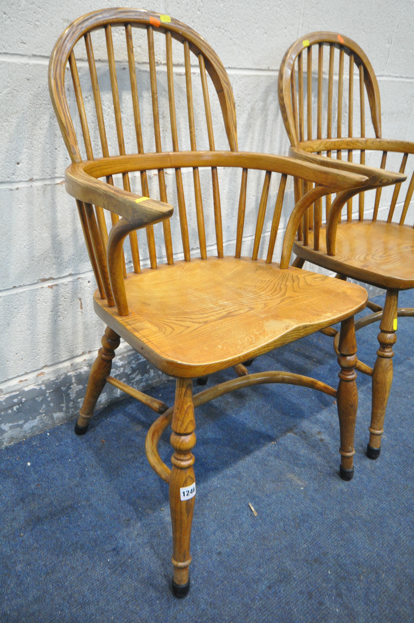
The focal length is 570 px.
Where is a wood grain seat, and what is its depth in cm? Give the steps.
Location: (225, 311)
Opposite edges: (105, 322), (365, 296)
Size in pixels = sqrt((365 - 105)**2 + (322 - 296)**2) = 261 px
Actual size ~ 46.9 cm
Distance from the camera = focal length * actual size / size in pixels = 570 * 46.9 / 261 = 102.4 cm
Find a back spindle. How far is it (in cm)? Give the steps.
Location: (121, 144)
Opposite edges: (106, 26), (140, 269)
Size in pixels = sqrt((140 - 106)**2 + (269 - 26)**2) = 245 px
Actual size ~ 47.0 cm
Distance from the camera = focal length * actual size / size in pixels = 570 * 47.0 / 245 = 109.3 cm
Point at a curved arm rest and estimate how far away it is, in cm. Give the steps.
Location: (219, 161)
Opposite edges: (69, 166), (363, 176)
Size in pixels = sqrt((363 - 69)**2 + (176 - 166)**2) = 294 px
Actual size ~ 58.3 cm
Distance from the camera = focal length * actual size / size in pixels = 570 * 58.3 / 294 = 113.0 cm
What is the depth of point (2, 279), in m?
1.176
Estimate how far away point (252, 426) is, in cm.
137.1
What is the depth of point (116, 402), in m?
1.444
